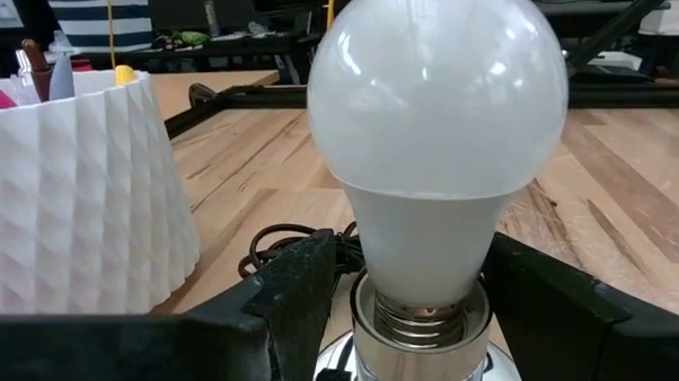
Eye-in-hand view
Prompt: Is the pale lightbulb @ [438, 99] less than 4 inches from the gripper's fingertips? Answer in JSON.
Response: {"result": true}

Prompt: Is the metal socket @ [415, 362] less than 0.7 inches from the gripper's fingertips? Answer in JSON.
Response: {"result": false}

